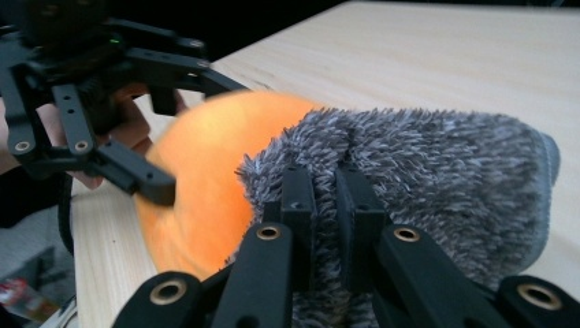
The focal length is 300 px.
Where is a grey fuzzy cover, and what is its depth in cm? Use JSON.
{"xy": [457, 167], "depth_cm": 9.5}
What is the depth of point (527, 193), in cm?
9.2
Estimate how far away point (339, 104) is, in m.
0.329
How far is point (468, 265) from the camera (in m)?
0.098
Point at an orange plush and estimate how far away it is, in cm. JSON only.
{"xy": [194, 230], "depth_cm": 11.4}
